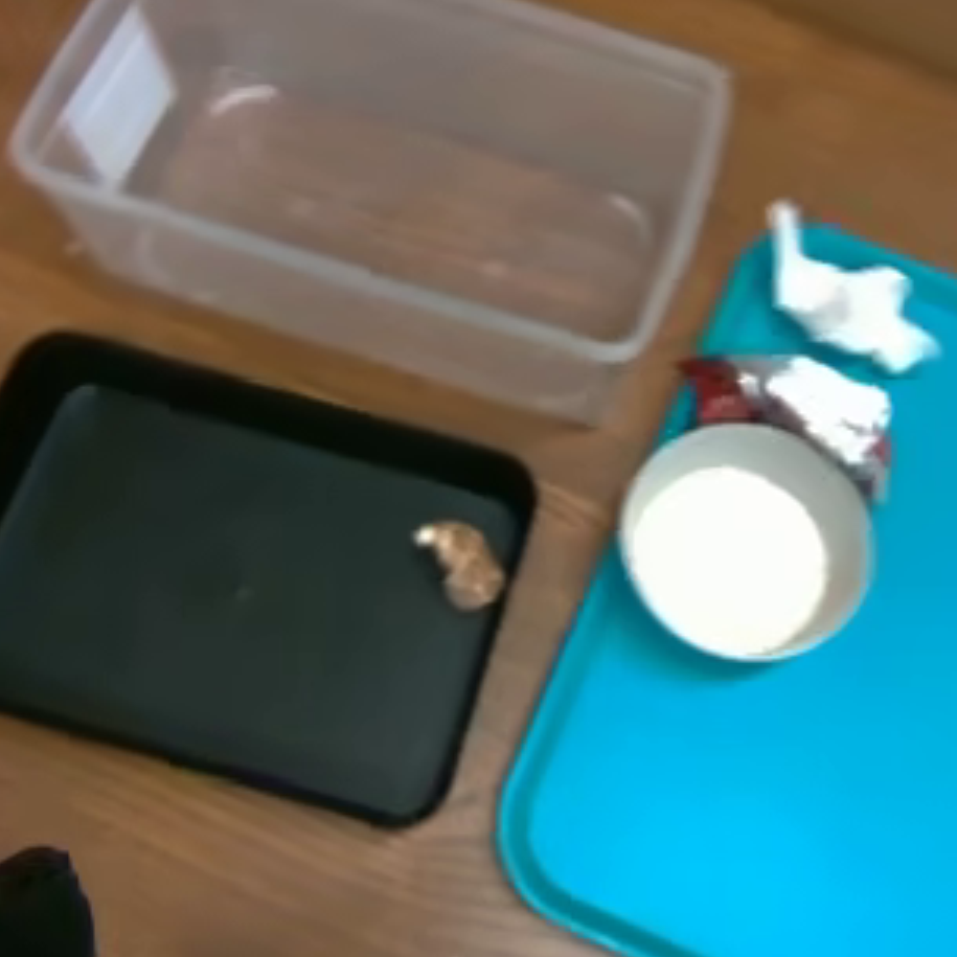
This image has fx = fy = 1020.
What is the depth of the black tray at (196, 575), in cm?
50.1
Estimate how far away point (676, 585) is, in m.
0.51
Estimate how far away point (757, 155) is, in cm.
62.8
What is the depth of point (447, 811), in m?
0.48
